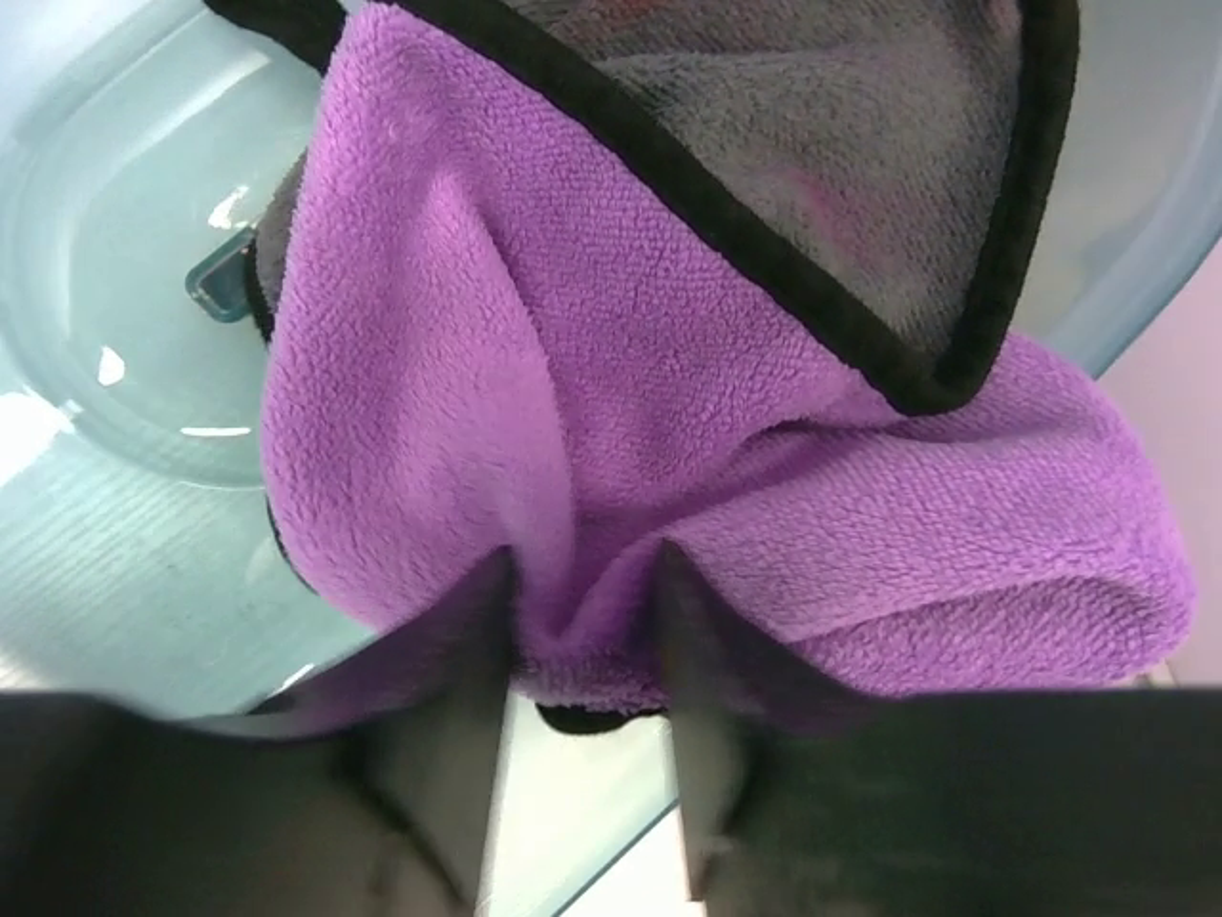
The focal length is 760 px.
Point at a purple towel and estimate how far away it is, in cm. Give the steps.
Pixel: (520, 362)
Opposite edges: (568, 701), (777, 306)
Size in the image = √((777 - 568)² + (701 - 306)²) = 447 px
Actual size ≈ 7.9 cm
Depth = focal length × actual size / size in the image = 760 × 7.9 / 447 = 13.4 cm
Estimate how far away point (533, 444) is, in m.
0.139
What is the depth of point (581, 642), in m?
0.132
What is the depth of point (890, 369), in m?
0.137
